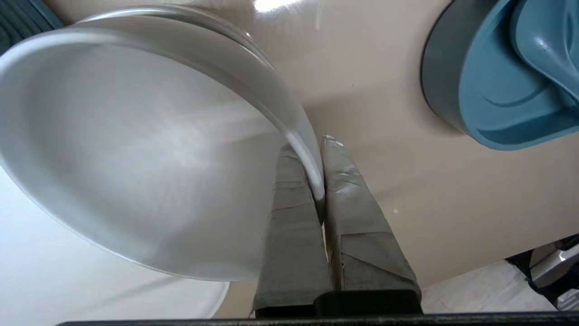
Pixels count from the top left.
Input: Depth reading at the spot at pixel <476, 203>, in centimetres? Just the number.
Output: 31.2
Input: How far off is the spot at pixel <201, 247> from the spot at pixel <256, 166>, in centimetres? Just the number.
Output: 5.3
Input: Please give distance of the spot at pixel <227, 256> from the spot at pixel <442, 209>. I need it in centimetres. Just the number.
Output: 24.8
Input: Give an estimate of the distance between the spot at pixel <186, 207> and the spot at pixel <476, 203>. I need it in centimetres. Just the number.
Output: 29.9
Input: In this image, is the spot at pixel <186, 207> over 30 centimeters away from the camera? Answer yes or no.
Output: no
